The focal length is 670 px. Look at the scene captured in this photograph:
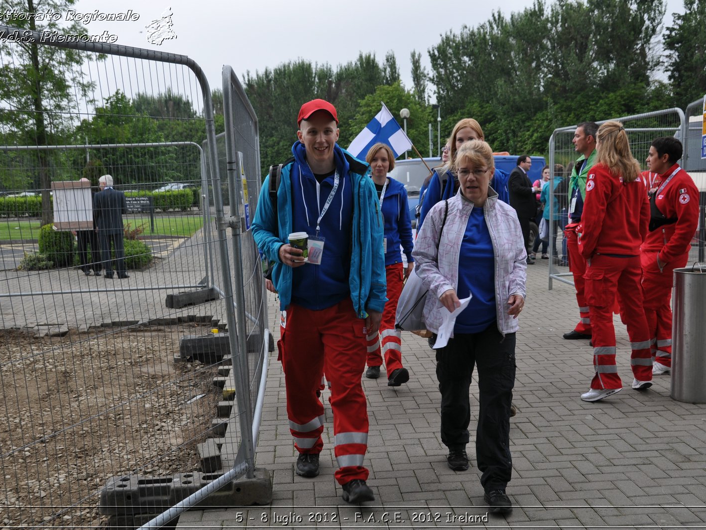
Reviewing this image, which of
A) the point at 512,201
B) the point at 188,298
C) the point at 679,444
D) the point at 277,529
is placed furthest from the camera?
the point at 512,201

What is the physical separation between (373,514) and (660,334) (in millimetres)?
3712

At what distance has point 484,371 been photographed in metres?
3.69

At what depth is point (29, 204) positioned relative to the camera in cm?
272

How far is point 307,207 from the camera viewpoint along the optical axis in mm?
3823

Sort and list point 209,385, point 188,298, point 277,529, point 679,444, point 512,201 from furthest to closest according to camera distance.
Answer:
point 512,201 → point 188,298 → point 209,385 → point 679,444 → point 277,529

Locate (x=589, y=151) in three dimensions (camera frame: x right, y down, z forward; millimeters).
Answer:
(2270, -1087, 6397)

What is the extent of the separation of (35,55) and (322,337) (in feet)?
6.68

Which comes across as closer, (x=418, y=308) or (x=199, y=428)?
(x=418, y=308)

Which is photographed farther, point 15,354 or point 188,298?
point 188,298

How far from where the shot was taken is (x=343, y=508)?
3626 millimetres

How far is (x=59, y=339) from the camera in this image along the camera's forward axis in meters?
3.57

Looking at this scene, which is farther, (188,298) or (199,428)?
(188,298)

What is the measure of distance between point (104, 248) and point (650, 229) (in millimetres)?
4648

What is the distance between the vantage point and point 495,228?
3.74 meters

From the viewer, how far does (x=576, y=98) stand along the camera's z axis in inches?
1783

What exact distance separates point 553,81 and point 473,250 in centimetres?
4631

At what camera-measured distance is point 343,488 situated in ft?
12.3

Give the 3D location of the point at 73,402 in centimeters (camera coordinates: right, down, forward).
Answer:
(-237, 117, 571)

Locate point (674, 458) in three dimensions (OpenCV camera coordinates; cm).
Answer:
(201, 121, 415)

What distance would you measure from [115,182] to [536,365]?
4684mm

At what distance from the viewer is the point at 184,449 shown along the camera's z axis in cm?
458

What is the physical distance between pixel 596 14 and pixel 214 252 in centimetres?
4728
